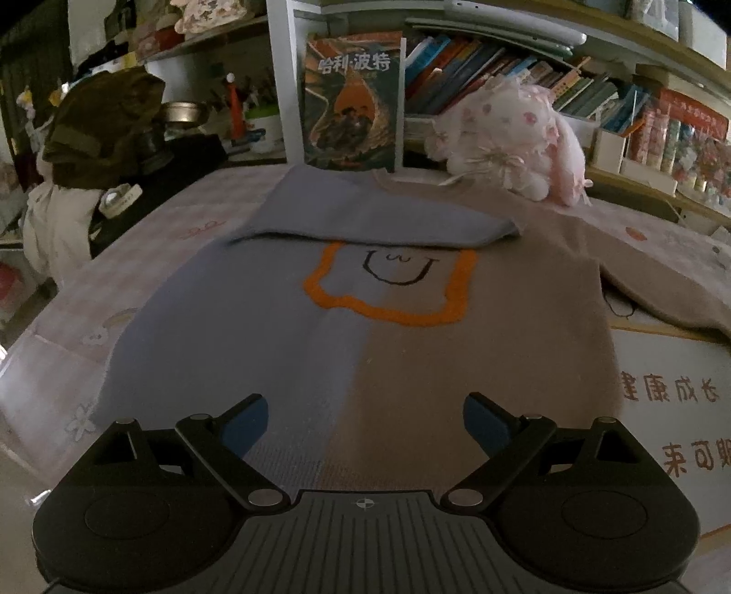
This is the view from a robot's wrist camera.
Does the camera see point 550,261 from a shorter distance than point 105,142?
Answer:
Yes
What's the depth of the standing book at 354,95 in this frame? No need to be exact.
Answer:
444 mm
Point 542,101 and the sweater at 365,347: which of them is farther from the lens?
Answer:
Point 542,101
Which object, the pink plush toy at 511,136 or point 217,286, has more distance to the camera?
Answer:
The pink plush toy at 511,136
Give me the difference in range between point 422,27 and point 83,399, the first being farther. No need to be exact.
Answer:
191 mm
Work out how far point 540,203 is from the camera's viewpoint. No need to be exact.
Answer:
416 mm
